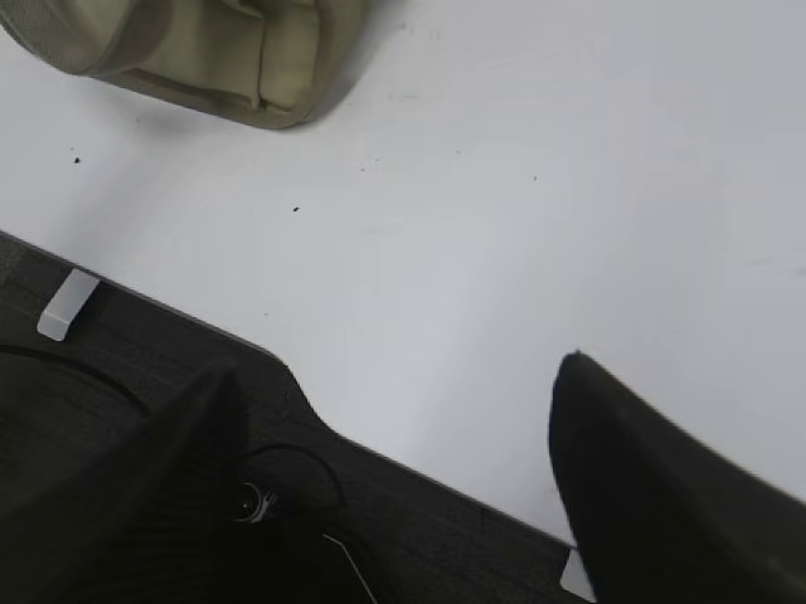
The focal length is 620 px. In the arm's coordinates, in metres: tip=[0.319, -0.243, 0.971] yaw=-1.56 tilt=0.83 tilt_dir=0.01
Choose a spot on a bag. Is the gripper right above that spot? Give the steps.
Bag: pixel (190, 64)
Where the gripper would land: (394, 526)
Gap right in the picture: about -0.115 m
Gap up in the picture: about 0.234 m
Picture right, in the arm's axes = (cos(yaw), sin(yaw)) = (cos(-1.56), sin(-1.56)) = (0.011, -1.000)
Picture up, in the arm's axes = (-sin(yaw), cos(yaw)) = (1.000, 0.011)
Move = gap right * picture right + gap up * picture up = -0.115 * (0.011, -1.000) + 0.234 * (1.000, 0.011) = (0.233, 0.118) m
Goal = tip + move = (0.319, -0.243) + (0.233, 0.118) = (0.552, -0.125) m
Length of the move = sqrt(0.233^2 + 0.118^2) = 0.261 m
Lined up (within 0.02 m)? 0.261 >= 0.02, so no
